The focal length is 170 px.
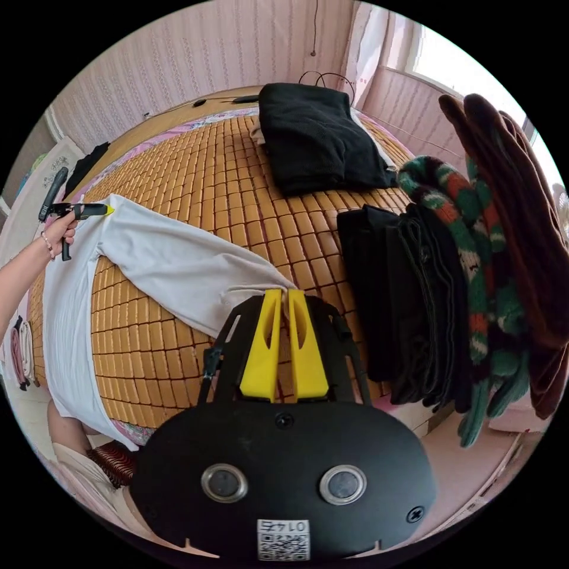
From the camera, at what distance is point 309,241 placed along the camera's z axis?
0.223 metres

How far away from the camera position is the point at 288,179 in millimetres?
226

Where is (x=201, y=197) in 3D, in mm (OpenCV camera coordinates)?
(-155, -171, 253)

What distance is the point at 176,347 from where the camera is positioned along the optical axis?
0.180 meters

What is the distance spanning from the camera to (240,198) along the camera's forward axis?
250 mm

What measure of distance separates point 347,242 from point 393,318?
0.375ft

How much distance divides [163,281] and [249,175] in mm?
246

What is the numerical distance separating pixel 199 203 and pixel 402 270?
12.68 inches

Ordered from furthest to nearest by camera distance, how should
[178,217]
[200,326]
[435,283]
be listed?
[178,217]
[200,326]
[435,283]

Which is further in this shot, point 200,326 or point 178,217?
point 178,217

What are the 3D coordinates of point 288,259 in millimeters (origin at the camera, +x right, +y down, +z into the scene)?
(3, -42, 218)

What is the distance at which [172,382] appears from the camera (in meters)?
0.166

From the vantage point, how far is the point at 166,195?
258 millimetres

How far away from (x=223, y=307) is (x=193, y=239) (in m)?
0.107

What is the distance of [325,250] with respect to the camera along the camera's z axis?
0.220m

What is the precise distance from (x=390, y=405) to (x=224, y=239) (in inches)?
12.77

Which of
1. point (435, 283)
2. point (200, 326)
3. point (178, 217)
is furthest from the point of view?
point (178, 217)

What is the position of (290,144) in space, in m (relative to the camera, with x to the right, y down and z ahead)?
(0.008, -0.250, 0.220)

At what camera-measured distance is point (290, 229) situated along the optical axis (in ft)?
0.751

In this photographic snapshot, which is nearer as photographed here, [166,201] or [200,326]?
[200,326]

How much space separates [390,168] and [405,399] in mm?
391

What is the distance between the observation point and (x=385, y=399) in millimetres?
167

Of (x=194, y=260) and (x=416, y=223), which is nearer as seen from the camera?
(x=416, y=223)
